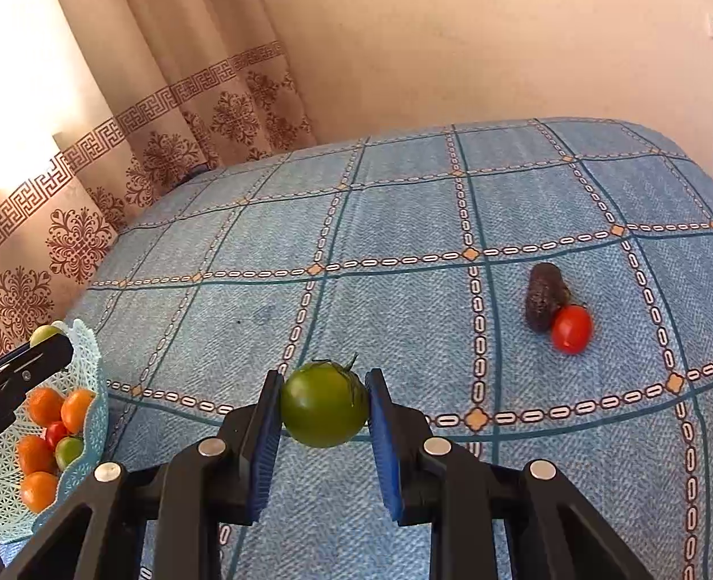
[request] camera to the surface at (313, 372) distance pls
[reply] Maybe 0.109 m.
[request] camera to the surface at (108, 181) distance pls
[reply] Maybe 0.472 m.
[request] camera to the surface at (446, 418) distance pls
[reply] Maybe 0.179 m.
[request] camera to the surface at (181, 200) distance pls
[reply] Maybe 0.500 m.
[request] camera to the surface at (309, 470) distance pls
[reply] Maybe 0.174 m.
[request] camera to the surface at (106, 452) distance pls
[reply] Maybe 0.199 m.
